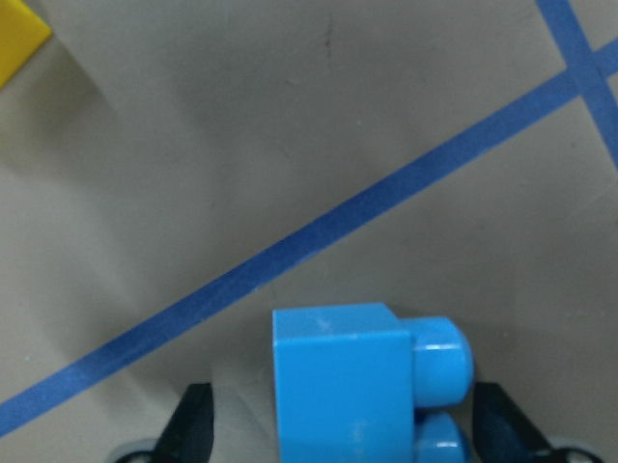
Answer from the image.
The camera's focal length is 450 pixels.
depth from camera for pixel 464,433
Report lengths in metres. I'd say 0.156 m.
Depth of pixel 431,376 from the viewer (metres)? The camera is 0.126 m from pixel 431,376.
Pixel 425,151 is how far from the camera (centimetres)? I'd say 14.8 cm.
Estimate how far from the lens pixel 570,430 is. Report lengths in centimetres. 16.2 cm from the camera.
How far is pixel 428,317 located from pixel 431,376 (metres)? That's roughly 0.030 m.
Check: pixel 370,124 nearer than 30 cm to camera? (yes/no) yes
